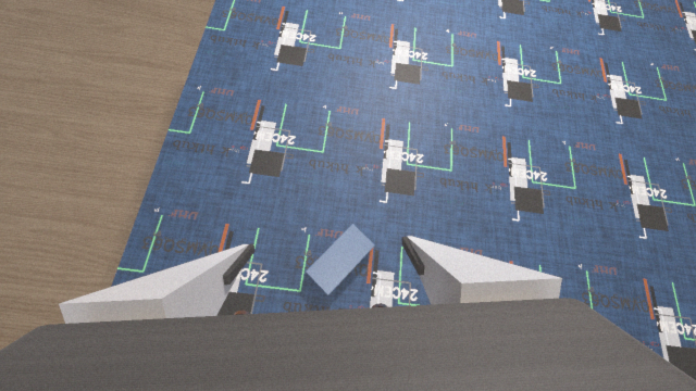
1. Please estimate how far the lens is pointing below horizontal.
73°
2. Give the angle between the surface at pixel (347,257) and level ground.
0°
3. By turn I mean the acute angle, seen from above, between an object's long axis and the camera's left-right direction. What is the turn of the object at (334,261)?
46°
